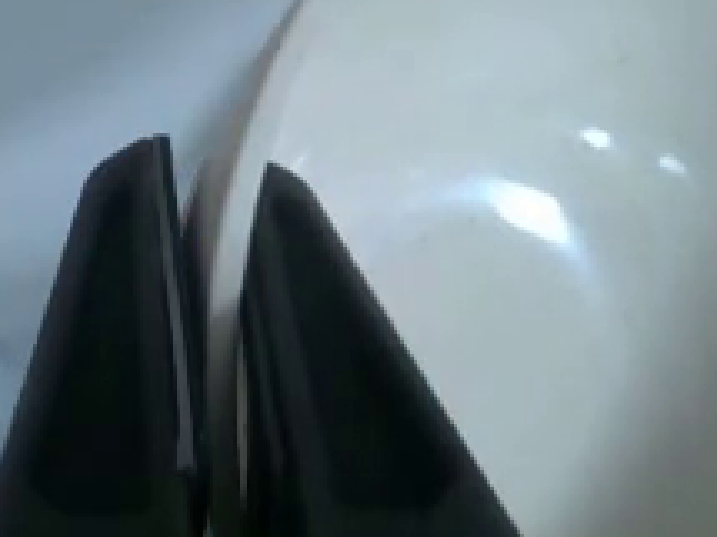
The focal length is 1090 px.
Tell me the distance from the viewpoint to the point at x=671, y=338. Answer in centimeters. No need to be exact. 20cm.
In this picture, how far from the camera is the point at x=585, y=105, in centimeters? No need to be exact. 18cm.
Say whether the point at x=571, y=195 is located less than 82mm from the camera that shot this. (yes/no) No.
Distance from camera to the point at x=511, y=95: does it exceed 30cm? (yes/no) No.
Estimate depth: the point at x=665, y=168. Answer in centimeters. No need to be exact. 19cm.
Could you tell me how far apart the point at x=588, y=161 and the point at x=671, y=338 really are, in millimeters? 33mm.
